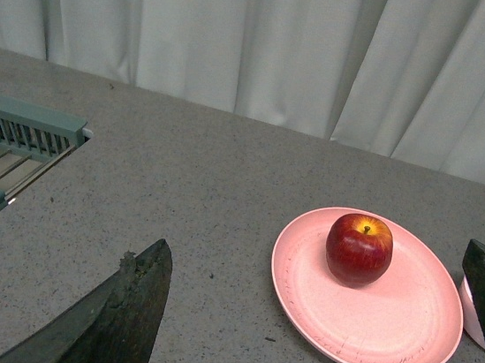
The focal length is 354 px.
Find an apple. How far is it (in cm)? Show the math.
Position in the image: (360, 248)
Endpoints: (326, 249), (392, 249)
Apparent size = 392 − 326 = 66 px
Physical size ≈ 7.2 cm
Distance = focal length × physical size ÷ apparent size = 354 × 7.2 ÷ 66 = 38.6 cm
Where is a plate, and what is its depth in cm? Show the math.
Position in the image: (388, 324)
Endpoints: (279, 235), (455, 352)
Apparent size = √((455 − 279)² + (352 − 235)²) = 211 px
Physical size ≈ 22.1 cm
Distance = focal length × physical size ÷ apparent size = 354 × 22.1 ÷ 211 = 37.1 cm
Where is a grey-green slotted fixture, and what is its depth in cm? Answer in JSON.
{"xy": [35, 142], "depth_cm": 58.5}
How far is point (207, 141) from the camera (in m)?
0.606
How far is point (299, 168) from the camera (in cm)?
59.9
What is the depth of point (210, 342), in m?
0.337
